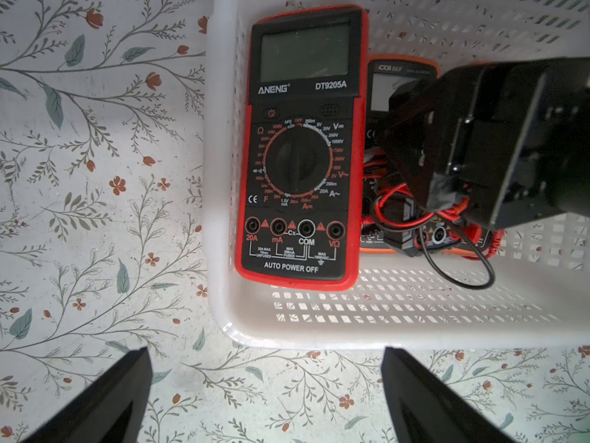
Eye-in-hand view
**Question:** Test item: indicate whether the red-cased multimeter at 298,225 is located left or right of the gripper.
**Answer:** Right, I think.

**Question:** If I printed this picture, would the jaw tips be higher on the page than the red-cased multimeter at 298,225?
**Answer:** No.

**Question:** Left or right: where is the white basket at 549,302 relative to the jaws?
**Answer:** For the white basket at 549,302, it's right.

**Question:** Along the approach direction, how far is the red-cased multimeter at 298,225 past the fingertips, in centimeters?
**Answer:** 8.5 cm forward.

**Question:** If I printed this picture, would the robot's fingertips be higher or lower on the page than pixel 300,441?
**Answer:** In the picture, the robot's fingertips appear higher than pixel 300,441.

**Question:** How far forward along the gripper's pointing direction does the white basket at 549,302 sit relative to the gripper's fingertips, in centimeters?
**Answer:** 12.1 cm forward.

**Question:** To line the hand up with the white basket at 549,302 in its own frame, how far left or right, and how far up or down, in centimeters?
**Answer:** You'd move 28.3 cm right and 8.9 cm down.

